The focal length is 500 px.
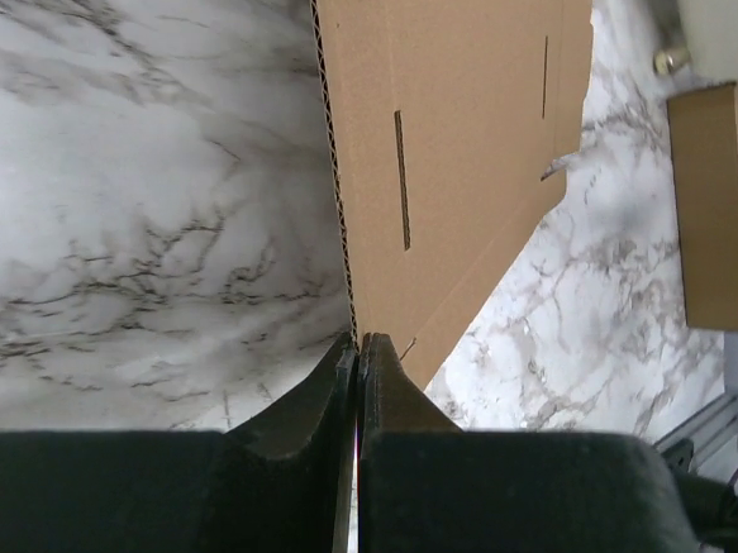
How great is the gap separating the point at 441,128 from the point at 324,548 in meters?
0.154

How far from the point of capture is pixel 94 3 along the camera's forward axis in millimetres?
175

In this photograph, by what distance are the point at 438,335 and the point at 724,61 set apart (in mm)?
425

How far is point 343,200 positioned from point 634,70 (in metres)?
0.452

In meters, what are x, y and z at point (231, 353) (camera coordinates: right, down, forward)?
(-0.057, 0.032, 0.208)

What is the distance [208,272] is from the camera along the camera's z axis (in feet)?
0.661

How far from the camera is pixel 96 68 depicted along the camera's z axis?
176 millimetres

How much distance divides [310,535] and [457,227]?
171mm

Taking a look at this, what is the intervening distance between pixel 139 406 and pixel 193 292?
1.83 inches

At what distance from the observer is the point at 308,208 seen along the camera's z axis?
9.10 inches

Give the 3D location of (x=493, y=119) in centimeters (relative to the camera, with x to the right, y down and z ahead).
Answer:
(5.8, -7.3, 23.1)

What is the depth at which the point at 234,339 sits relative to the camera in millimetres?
209

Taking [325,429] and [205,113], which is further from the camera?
[205,113]

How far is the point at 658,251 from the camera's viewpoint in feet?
1.658

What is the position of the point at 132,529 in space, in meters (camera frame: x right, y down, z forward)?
(-0.014, 0.015, 0.030)

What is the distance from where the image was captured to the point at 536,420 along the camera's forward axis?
35.9 cm

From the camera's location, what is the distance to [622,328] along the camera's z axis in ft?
1.473

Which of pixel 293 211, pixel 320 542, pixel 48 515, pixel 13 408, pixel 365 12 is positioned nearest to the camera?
pixel 48 515

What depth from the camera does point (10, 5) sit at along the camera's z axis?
160 mm

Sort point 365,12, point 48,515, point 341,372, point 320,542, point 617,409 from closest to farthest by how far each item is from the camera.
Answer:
point 48,515
point 320,542
point 341,372
point 365,12
point 617,409

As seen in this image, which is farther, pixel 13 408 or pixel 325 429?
pixel 13 408

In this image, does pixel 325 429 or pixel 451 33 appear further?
pixel 451 33

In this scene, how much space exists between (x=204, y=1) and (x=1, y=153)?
95mm
